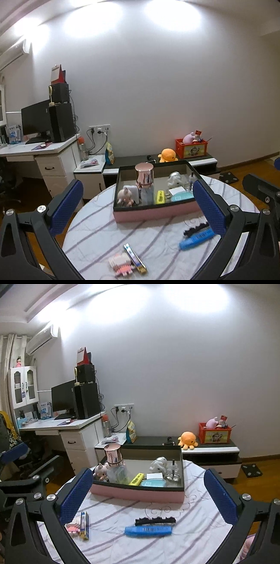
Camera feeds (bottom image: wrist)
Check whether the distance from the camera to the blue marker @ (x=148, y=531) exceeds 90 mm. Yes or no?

yes

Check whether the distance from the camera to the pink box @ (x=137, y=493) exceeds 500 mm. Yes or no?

no

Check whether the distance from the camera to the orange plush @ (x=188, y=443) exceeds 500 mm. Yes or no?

yes

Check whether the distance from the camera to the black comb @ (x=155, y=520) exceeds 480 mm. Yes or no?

no

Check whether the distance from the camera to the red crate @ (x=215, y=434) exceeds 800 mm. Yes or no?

yes

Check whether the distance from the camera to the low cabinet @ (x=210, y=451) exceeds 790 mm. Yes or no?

yes

